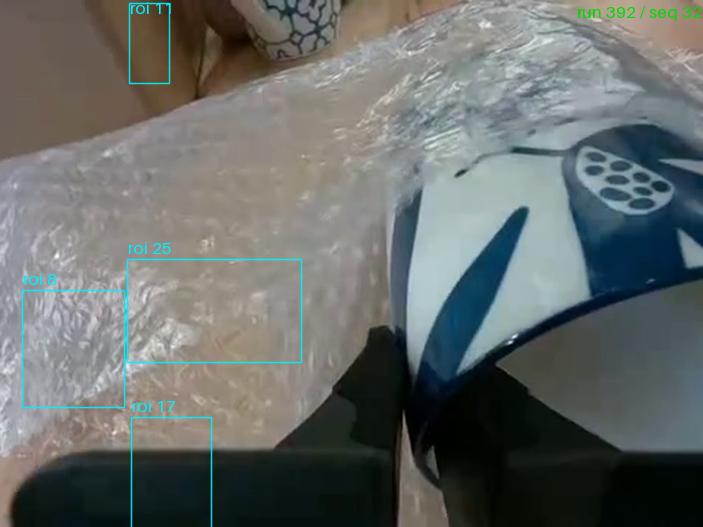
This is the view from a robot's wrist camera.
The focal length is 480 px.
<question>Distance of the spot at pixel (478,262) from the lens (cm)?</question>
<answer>About 8.9 cm.</answer>
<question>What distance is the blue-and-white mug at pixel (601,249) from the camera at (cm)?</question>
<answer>About 7.6 cm.</answer>
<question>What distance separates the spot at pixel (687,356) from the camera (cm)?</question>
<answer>About 12.1 cm.</answer>
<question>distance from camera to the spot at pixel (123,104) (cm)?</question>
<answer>About 25.4 cm.</answer>
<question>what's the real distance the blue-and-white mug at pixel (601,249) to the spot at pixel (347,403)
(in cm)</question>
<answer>About 4.8 cm.</answer>
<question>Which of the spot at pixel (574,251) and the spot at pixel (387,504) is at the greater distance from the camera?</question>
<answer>The spot at pixel (574,251).</answer>
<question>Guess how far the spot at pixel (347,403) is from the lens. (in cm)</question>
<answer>About 6.9 cm.</answer>
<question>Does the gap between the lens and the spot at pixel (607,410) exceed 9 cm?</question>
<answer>Yes.</answer>
